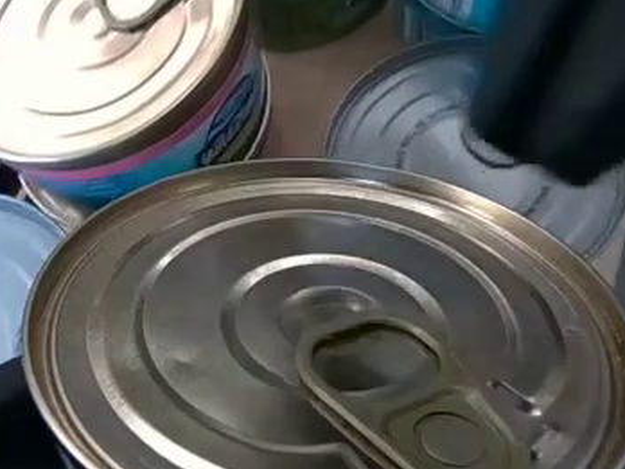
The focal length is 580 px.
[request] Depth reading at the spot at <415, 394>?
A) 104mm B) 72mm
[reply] B)
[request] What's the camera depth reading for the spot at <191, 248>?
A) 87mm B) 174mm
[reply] A)
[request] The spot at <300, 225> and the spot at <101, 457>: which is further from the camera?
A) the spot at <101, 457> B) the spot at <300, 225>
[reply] B)
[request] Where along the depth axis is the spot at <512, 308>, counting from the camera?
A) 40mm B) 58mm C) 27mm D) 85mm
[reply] D)
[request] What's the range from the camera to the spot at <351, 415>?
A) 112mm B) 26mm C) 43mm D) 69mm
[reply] D)
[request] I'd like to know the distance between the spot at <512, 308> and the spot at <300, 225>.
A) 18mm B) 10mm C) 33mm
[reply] C)
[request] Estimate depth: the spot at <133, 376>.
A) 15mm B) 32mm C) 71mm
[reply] C)
